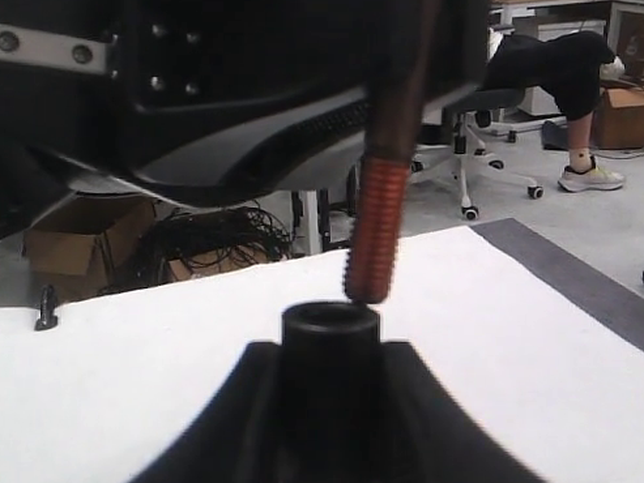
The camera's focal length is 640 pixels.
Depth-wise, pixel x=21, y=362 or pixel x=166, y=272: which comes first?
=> Pixel x=21, y=362
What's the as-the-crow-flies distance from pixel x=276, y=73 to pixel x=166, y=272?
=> ~1.783 m
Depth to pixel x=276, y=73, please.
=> ~0.125 m
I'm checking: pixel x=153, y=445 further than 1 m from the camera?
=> No
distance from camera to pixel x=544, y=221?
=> ~2.363 m
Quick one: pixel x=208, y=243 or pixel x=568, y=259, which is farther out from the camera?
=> Pixel x=208, y=243
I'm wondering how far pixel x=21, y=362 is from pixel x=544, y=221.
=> ~2.068 m
